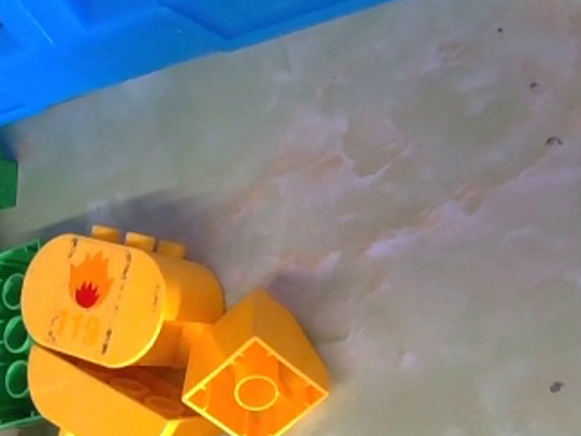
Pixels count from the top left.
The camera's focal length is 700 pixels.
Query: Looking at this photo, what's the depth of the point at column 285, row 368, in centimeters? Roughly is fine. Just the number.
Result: 21
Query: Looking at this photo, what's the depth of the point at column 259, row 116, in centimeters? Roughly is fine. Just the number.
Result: 26
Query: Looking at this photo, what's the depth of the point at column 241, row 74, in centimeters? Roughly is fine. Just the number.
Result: 27
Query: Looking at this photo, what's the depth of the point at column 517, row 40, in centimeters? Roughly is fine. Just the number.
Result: 21
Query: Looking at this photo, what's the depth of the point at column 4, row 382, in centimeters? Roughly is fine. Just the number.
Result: 27
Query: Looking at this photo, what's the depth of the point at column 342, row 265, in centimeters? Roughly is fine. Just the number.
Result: 23
